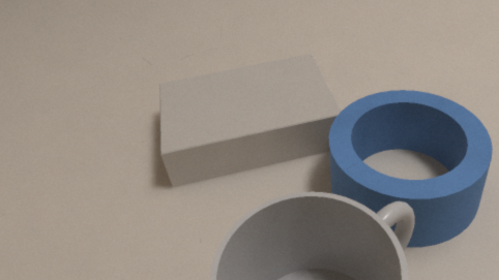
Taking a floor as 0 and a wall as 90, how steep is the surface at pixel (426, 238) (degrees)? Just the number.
90

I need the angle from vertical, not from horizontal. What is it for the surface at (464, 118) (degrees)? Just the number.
90

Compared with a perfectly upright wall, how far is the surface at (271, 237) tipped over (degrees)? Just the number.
1

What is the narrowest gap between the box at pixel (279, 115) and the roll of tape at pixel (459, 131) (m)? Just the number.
0.005

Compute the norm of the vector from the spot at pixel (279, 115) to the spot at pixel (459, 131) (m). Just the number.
0.131

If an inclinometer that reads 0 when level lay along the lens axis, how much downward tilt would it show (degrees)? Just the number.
42

